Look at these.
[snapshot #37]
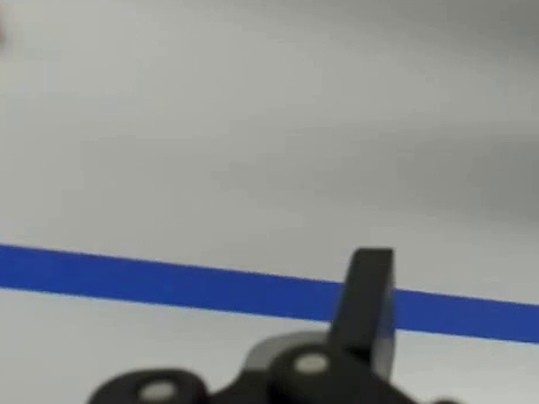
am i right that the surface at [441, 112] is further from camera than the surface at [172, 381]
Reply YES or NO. YES
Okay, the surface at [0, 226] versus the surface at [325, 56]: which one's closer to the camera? Pretty sure it's the surface at [325, 56].
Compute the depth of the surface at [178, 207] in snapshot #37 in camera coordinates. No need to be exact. Somewhere near 35 centimetres.
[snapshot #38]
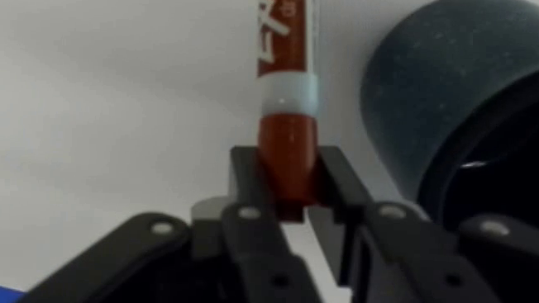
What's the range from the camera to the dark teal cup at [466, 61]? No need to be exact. Looks like 23 centimetres.
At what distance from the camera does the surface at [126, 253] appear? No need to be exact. About 11 centimetres from the camera.
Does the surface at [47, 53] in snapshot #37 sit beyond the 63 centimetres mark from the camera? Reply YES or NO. NO
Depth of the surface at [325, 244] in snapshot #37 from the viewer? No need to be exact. Roughly 36 centimetres from the viewpoint.
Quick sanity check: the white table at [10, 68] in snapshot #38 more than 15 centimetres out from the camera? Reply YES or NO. YES
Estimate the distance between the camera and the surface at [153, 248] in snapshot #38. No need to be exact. It's 11 centimetres away.
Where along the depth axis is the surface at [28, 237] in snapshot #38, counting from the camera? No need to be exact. 32 centimetres or so.
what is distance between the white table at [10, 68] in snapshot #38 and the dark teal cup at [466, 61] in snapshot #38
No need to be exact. Looks like 19 centimetres.
